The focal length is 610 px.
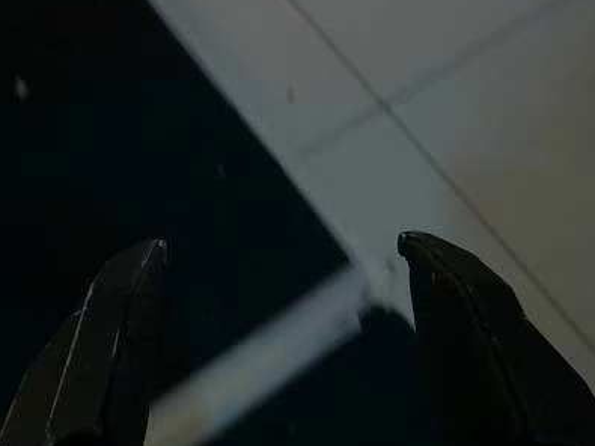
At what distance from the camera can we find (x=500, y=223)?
0.88m

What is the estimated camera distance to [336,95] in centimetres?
93.8

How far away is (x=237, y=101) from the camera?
0.92 meters

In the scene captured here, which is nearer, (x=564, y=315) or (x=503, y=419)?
(x=503, y=419)

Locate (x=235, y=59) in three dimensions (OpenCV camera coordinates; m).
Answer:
(-0.098, -0.258, 0.946)

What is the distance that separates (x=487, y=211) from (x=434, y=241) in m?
0.81

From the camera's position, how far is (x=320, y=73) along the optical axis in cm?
94.8

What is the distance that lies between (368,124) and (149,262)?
0.85 m

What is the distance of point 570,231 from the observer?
2.891ft

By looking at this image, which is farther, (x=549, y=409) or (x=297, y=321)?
(x=297, y=321)

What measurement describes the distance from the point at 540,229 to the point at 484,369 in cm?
85.4

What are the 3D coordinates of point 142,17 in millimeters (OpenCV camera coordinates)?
(-254, -337, 962)

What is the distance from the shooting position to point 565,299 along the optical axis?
856mm

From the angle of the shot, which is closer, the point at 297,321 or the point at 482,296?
the point at 482,296

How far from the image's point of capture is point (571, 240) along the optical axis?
878 millimetres

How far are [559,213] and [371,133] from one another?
28.0 cm

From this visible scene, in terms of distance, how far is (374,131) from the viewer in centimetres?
92.3

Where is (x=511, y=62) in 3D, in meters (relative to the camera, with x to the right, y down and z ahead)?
(0.331, -0.251, 0.971)

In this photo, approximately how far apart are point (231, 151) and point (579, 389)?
32.97 inches

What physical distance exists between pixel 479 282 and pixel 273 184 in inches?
31.34

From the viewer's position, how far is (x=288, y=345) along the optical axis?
81.8 cm
